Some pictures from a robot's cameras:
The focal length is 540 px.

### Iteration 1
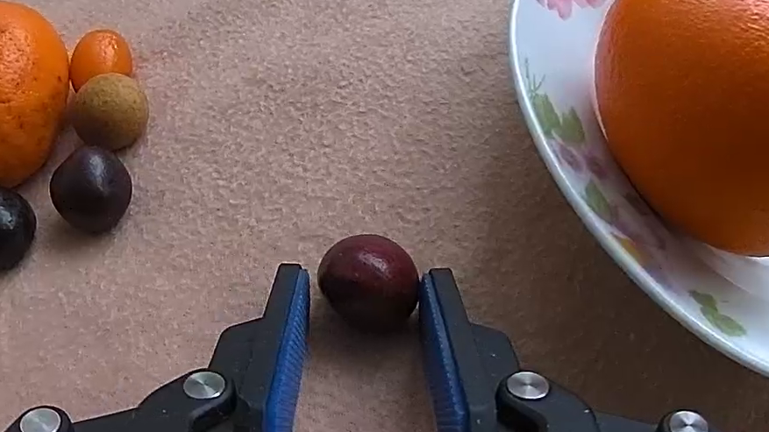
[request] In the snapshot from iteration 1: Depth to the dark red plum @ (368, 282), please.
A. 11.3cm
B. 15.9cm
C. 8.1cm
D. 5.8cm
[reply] A.

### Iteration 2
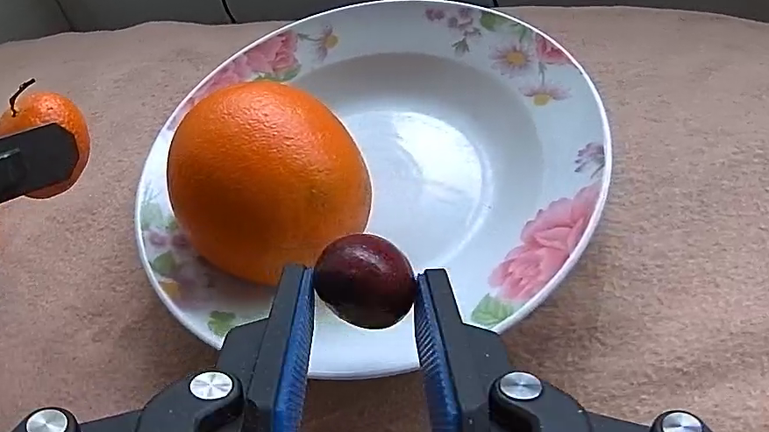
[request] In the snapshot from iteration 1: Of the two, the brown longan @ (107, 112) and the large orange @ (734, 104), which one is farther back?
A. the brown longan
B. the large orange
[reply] A.
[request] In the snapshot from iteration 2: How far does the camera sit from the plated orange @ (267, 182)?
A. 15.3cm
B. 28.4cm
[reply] A.
